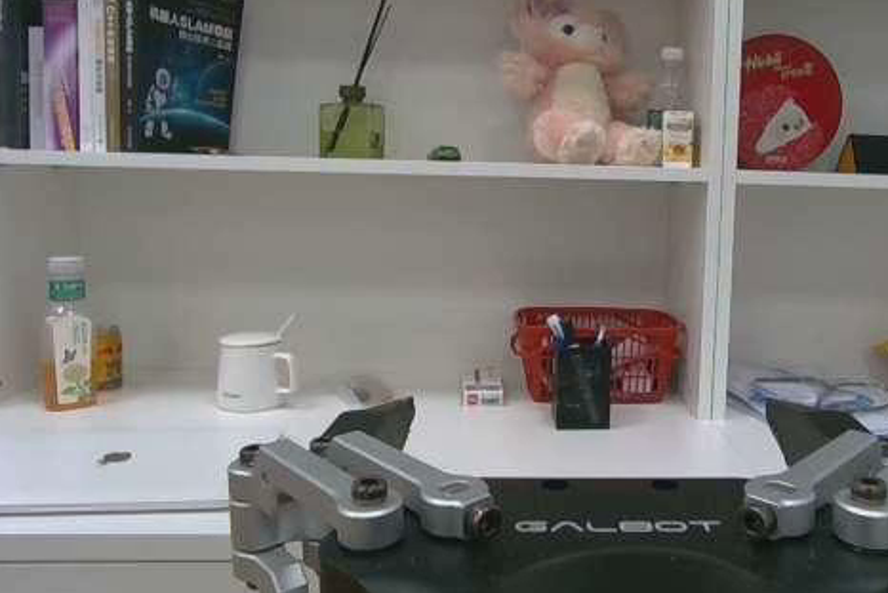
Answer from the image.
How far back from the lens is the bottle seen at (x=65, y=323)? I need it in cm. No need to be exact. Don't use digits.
ninety-eight centimetres
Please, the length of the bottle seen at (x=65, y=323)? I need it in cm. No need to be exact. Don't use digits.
twenty centimetres
